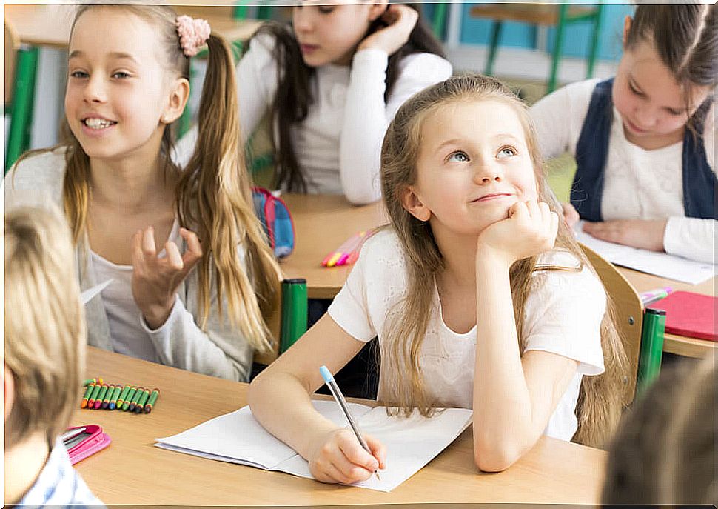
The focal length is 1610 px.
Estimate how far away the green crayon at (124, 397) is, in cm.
184.9
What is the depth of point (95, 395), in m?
1.843
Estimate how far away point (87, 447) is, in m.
1.720
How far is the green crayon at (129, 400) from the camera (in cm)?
185.0
